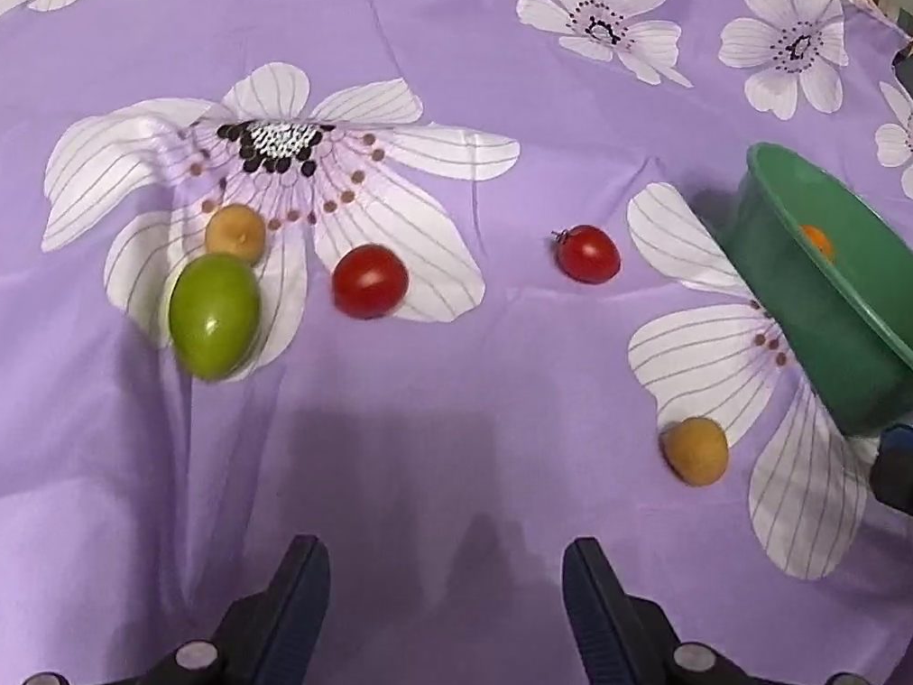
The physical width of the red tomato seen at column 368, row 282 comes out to 29 mm.
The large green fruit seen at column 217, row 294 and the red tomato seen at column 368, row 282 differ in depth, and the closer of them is the large green fruit.
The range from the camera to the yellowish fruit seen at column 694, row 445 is 202 mm.
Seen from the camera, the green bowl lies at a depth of 196 mm.
